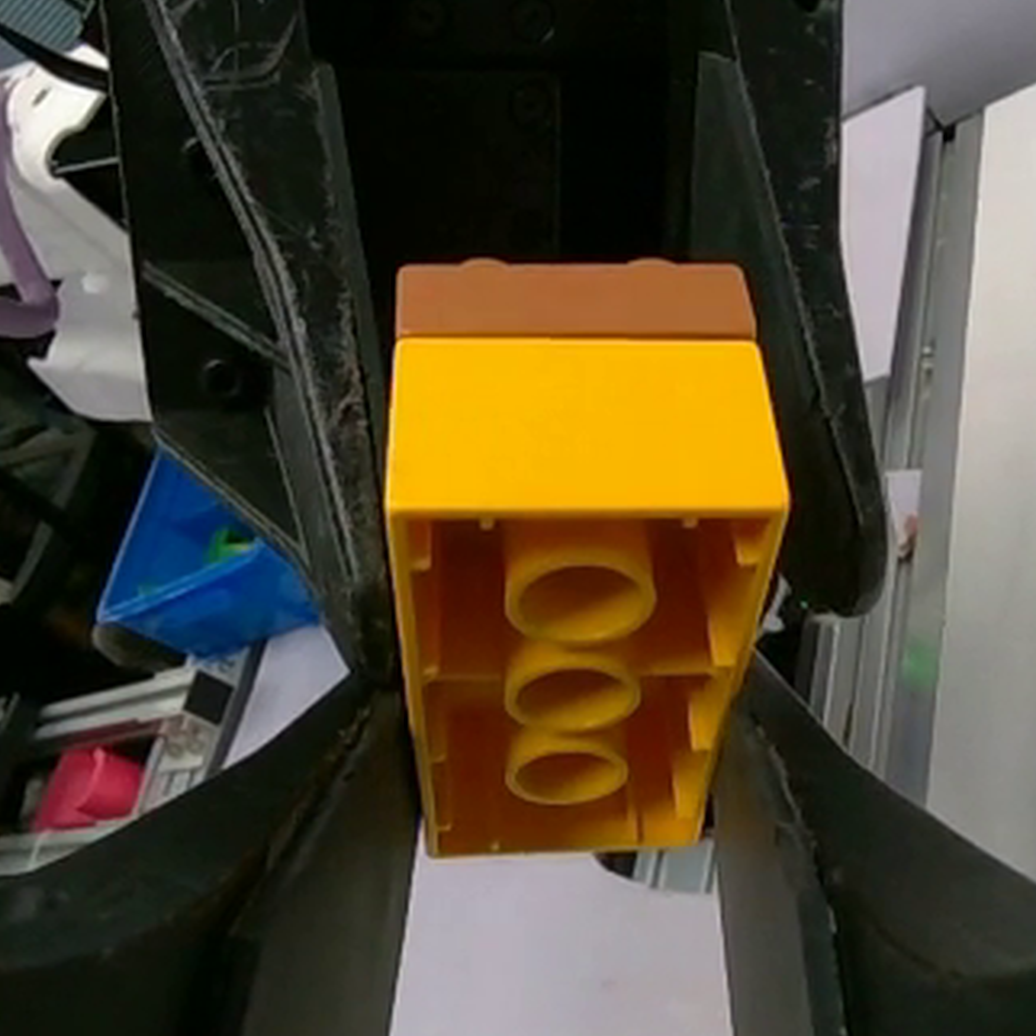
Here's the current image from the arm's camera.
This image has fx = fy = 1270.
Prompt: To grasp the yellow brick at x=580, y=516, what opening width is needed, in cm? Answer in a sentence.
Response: The breadth of the yellow brick at x=580, y=516 is about 3.1 cm.

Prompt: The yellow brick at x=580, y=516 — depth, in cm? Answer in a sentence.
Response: The camera sees the yellow brick at x=580, y=516 at a depth of 10.0 cm.

